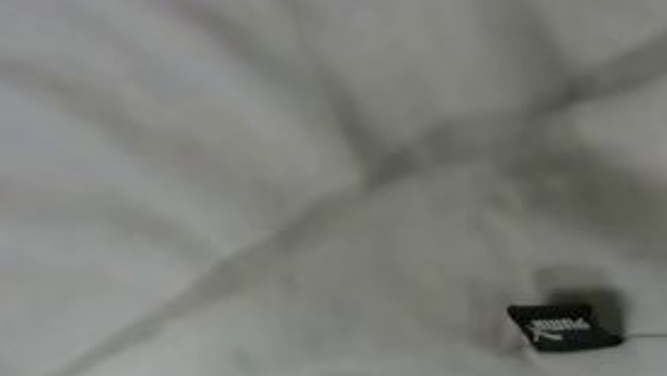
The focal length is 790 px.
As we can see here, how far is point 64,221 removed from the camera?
0.770 feet

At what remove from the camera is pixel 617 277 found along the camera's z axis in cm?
13.5

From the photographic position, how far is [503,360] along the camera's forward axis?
15.2cm

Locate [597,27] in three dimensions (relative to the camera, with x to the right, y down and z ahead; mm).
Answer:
(44, -27, 130)

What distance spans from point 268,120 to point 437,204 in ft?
0.150

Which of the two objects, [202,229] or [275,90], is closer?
[275,90]

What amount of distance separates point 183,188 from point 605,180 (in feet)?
0.353

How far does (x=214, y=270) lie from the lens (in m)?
0.200

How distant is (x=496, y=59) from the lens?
0.143 metres

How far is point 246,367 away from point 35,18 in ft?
0.352

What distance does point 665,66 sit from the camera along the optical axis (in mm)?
124

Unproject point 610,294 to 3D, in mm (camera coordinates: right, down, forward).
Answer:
(50, 19, 136)

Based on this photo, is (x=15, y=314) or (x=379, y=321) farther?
(x=15, y=314)

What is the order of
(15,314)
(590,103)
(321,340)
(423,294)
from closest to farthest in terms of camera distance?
(590,103)
(423,294)
(321,340)
(15,314)

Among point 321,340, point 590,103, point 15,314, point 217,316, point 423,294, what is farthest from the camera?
point 15,314

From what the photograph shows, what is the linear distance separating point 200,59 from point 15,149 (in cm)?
8.3

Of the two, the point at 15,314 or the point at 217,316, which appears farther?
the point at 15,314

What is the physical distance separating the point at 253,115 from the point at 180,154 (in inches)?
1.05

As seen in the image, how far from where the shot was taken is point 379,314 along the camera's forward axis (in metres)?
0.170

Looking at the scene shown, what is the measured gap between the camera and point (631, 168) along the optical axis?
0.130 meters

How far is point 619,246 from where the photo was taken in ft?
0.439

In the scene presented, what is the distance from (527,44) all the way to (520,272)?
42mm

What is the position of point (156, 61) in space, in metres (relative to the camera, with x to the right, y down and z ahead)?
(-0.041, -0.029, 0.198)
